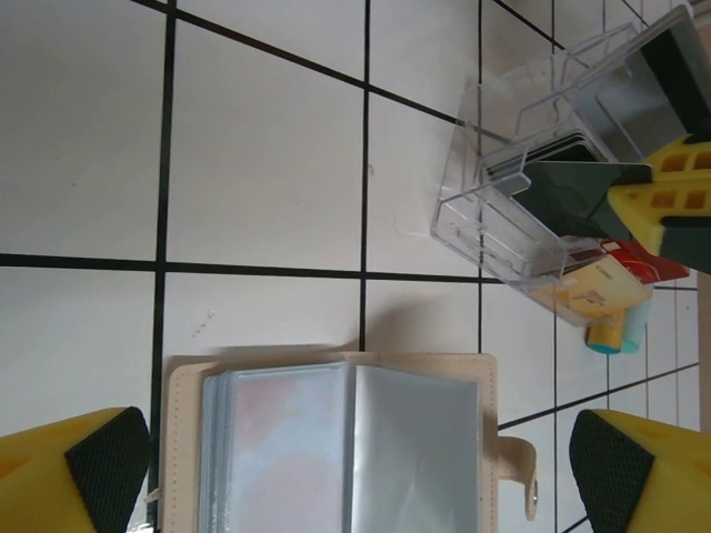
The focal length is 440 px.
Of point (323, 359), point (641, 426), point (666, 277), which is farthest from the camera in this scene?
point (666, 277)

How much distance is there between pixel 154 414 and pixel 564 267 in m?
0.266

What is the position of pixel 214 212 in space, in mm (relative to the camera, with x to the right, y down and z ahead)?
(-56, -23, 179)

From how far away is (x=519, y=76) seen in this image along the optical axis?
0.316 meters

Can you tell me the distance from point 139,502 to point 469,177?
243 mm

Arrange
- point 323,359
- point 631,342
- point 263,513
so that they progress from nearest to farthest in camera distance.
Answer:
point 263,513 → point 323,359 → point 631,342

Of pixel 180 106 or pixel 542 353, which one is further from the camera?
pixel 542 353

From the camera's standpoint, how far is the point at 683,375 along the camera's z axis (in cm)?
54.8

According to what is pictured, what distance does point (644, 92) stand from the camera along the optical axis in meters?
0.227

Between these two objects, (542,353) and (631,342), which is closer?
(542,353)

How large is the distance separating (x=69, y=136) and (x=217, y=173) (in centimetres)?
5.2

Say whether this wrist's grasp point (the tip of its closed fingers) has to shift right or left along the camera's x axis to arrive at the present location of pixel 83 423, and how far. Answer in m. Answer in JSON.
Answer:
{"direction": "left", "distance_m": 0.052}

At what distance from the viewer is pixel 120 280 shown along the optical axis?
6.17 inches

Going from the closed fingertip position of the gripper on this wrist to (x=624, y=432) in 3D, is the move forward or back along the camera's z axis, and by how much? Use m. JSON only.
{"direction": "back", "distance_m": 0.017}

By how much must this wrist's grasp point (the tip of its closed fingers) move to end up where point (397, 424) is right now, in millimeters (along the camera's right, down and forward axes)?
(20, 42, 120)

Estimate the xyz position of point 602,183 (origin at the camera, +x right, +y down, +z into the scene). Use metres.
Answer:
(0.137, -0.047, 0.240)

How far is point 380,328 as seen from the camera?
23.3 cm

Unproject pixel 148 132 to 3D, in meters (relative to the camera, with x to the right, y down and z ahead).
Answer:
(-0.077, -0.051, 0.164)

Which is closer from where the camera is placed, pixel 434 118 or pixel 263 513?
pixel 263 513

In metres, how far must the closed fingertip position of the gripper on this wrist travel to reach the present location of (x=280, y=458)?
0.105

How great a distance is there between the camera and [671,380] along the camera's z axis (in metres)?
0.518

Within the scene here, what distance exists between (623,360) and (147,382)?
0.440 metres

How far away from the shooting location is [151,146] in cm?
16.4

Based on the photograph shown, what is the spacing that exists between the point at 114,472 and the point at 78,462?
0.48 inches

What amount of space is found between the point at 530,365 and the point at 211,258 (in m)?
0.250

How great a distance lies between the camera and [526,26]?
1.091ft

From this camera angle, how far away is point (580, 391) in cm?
37.2
